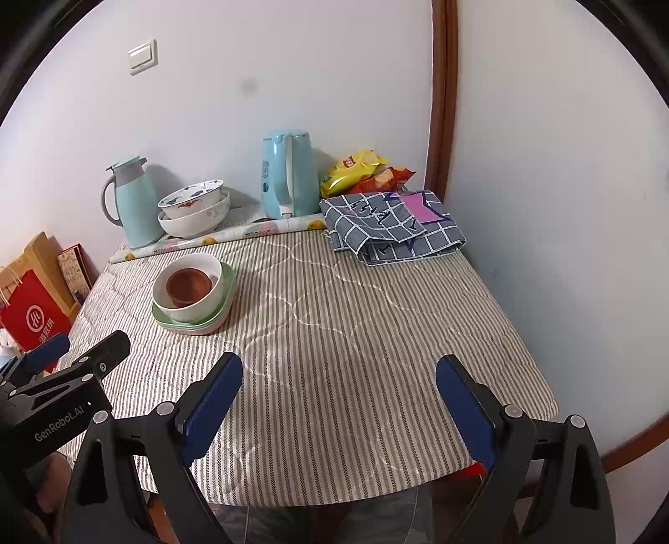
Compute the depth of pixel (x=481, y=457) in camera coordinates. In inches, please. From the lens, pixel (x=481, y=457) is about 2.5 in away.
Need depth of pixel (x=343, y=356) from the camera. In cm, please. Measured from the camera, pixel (x=343, y=356) is 33.3 cm away.
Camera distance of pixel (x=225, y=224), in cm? The z-distance from the camera to pixel (x=225, y=224) is 60.0 cm.
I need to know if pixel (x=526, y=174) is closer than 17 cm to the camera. No
